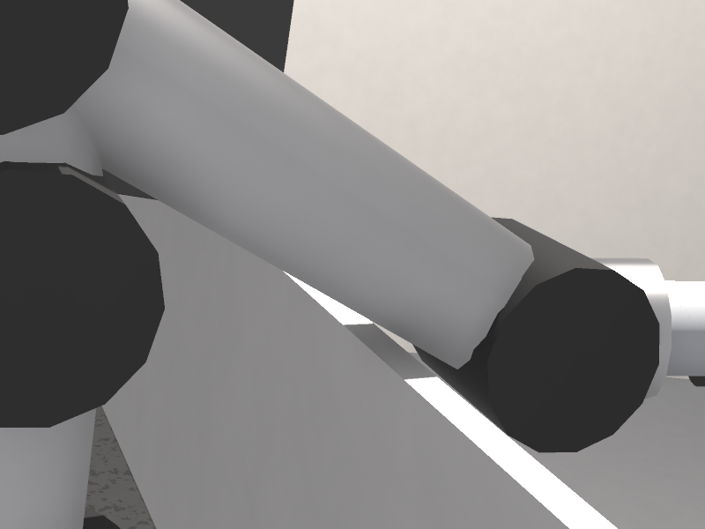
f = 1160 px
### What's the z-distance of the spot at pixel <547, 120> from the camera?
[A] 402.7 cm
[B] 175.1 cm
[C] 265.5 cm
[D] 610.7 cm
A

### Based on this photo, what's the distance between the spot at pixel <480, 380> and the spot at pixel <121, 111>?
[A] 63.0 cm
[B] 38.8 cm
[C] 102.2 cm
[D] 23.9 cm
D

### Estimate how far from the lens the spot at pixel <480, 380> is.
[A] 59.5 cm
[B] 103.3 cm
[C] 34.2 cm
A

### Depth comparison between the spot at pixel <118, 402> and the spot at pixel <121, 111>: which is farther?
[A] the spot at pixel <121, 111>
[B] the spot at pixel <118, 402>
B

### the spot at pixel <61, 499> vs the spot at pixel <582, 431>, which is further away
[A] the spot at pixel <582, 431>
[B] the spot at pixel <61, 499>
A

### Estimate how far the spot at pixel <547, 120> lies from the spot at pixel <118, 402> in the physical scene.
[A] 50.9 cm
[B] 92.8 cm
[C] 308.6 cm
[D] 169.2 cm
C

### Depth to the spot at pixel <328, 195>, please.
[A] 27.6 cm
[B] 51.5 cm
B

